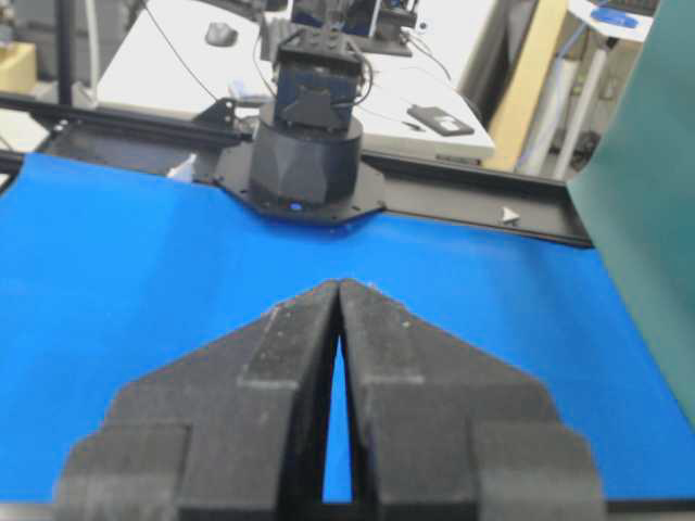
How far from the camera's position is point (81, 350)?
1.798 feet

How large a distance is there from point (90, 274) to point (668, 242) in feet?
1.736

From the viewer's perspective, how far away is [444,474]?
0.254 ft

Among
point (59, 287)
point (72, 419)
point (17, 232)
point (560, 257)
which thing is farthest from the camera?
point (560, 257)

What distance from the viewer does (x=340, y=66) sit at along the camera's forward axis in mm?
728

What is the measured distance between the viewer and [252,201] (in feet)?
2.551

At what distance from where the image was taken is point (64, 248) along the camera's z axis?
2.170 ft

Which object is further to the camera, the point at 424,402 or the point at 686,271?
the point at 686,271

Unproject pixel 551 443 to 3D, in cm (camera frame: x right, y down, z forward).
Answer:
(2.3, 1.9, 7.9)

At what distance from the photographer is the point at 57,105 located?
0.916 metres

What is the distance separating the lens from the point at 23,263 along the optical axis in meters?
0.630

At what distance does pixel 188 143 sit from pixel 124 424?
87.7cm

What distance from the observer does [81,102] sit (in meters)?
1.002

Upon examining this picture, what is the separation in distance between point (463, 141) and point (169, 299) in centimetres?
73.6

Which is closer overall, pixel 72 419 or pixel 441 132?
pixel 72 419

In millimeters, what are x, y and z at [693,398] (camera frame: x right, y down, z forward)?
(297, 109, 598)

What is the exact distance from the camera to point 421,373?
0.316ft

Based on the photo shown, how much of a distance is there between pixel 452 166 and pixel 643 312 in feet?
1.187

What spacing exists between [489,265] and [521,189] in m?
0.236

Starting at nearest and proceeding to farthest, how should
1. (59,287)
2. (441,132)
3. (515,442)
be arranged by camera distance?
(515,442) → (59,287) → (441,132)

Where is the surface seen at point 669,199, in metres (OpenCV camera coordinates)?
(0.303, -0.066, 0.655)

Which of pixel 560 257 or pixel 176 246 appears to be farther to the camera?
pixel 560 257
